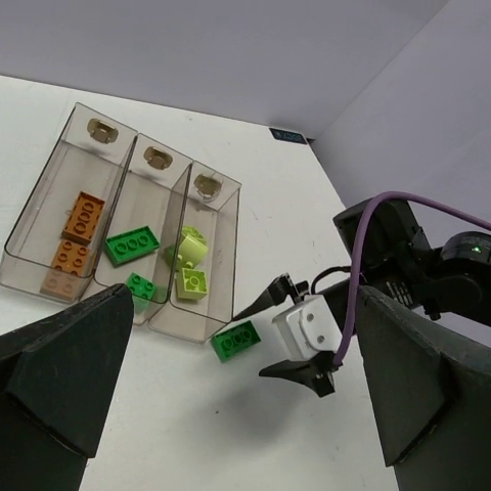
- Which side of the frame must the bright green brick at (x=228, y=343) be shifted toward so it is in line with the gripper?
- right
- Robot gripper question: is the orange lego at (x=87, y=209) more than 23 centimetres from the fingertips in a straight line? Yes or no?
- yes
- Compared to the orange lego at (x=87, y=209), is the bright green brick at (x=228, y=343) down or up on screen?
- down
